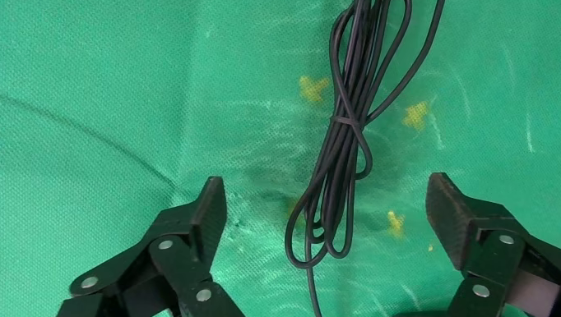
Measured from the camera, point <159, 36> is 15.7 cm away.
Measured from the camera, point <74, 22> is 15.2 cm away.
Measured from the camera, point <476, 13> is 17.5 cm away.
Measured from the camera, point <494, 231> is 10.4 cm away.
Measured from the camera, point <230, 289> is 17.8 cm away.
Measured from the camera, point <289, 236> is 17.1 cm away.
